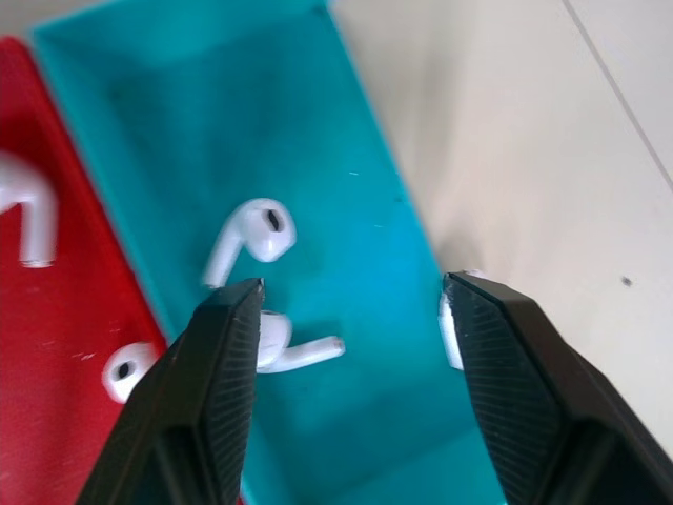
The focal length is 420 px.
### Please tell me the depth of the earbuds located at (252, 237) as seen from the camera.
14.1 cm.

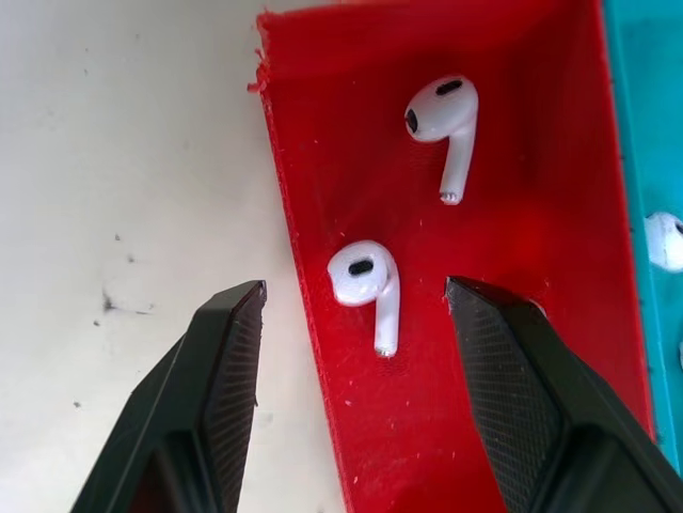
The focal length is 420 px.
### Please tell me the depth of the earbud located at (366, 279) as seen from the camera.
12.0 cm.

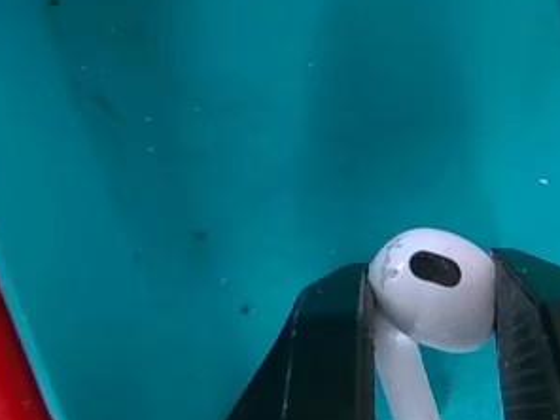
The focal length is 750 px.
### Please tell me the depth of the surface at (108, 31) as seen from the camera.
13.2 cm.

